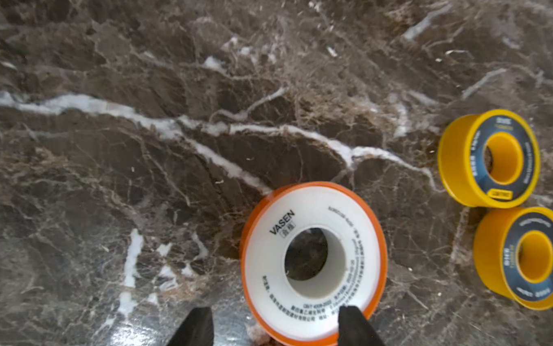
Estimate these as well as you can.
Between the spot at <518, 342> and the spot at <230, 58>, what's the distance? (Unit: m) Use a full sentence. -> The Euclidean distance from the spot at <518, 342> to the spot at <230, 58> measures 0.246 metres.
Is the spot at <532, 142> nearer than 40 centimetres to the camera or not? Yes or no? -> Yes
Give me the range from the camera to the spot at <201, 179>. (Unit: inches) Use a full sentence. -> Relative to the camera, the spot at <201, 179> sits at a depth of 5.7 inches.
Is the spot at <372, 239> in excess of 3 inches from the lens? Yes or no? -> Yes
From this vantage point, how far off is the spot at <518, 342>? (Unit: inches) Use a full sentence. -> The range from the camera to the spot at <518, 342> is 7.2 inches.
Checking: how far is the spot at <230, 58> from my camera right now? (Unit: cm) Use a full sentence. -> Seen from the camera, the spot at <230, 58> lies at a depth of 14.8 centimetres.
